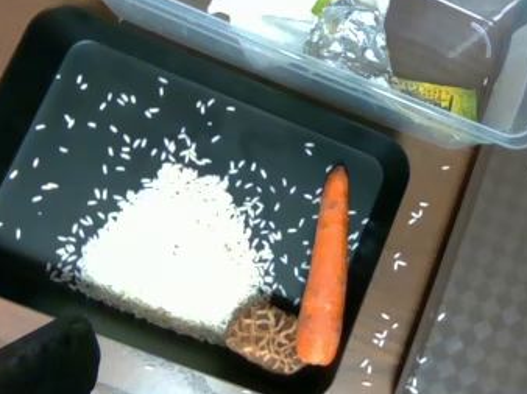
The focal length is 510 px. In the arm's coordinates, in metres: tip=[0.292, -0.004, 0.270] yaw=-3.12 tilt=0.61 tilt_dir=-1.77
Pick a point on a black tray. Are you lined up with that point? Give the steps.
Black tray: at (78, 52)
Where the gripper would land if it went straight down: (281, 261)
Offset right in the image ≈ -0.150 m
Offset up in the image ≈ 0.148 m
Image right, in the arm's axes = (cos(yaw), sin(yaw)) = (cos(-3.12), sin(-3.12)) = (-1.000, -0.022)
Image up, in the arm's axes = (-sin(yaw), cos(yaw)) = (0.022, -1.000)
Move = offset right · image right + offset up · image up = -0.150 · (-1.000, -0.022) + 0.148 · (0.022, -1.000) = (0.153, -0.145) m
Target = tip + move = (0.292, -0.004) + (0.153, -0.145) = (0.445, -0.149) m
Length of the move = √(0.153² + (-0.145)²) = 0.211 m
Lined up (within 0.02 m)? 0.211 ≥ 0.02, so no
